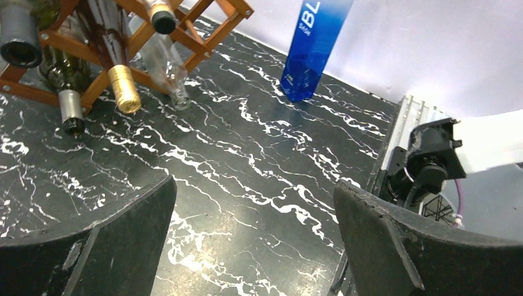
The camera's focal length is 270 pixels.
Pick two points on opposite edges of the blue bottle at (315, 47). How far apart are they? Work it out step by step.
Real span: about 7.6 cm
Edges: (293, 38), (330, 54)
Apparent span = sqrt((330 - 293)^2 + (54 - 38)^2) = 40 px
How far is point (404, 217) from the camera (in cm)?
8.9
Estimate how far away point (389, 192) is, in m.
0.469
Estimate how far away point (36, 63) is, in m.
0.246
